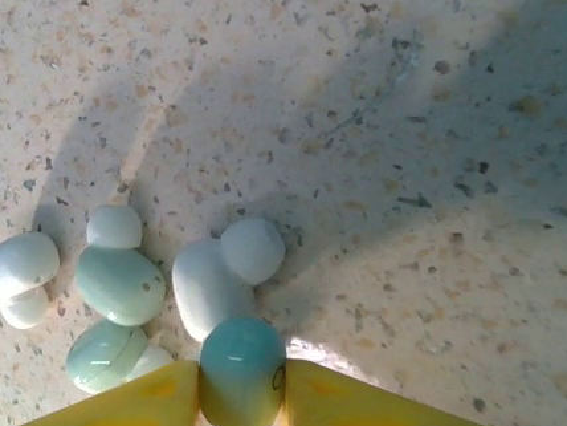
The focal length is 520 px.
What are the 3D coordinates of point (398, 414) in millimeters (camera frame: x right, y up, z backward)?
(15, -27, -73)

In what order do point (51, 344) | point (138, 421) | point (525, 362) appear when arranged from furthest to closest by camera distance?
point (51, 344)
point (525, 362)
point (138, 421)

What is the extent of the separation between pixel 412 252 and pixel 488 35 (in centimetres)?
3.8

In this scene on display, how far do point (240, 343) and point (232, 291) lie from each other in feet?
0.051

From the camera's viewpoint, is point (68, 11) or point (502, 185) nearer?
point (502, 185)

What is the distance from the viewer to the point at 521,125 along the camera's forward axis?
83mm

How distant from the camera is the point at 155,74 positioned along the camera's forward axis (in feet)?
0.353

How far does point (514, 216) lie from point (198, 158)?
6.0cm

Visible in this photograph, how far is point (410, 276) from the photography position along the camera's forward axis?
0.095 metres

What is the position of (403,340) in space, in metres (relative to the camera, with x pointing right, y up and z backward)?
(0.022, -0.023, -0.099)

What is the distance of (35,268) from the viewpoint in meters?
0.122

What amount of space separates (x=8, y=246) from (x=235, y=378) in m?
0.072

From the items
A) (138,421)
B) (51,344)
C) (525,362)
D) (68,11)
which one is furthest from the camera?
(51,344)

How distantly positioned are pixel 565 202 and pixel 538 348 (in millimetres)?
25

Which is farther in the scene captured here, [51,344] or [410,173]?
[51,344]

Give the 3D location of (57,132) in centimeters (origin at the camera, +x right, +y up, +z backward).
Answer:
(-5.6, 2.0, -12.2)

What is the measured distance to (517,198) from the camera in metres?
0.086

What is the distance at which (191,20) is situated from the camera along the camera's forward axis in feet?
0.334

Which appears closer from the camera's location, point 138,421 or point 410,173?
point 138,421

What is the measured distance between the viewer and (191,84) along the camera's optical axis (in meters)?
0.105

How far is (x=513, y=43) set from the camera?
0.081m

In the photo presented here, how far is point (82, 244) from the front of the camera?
0.127 meters

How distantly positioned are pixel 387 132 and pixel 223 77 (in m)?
0.034
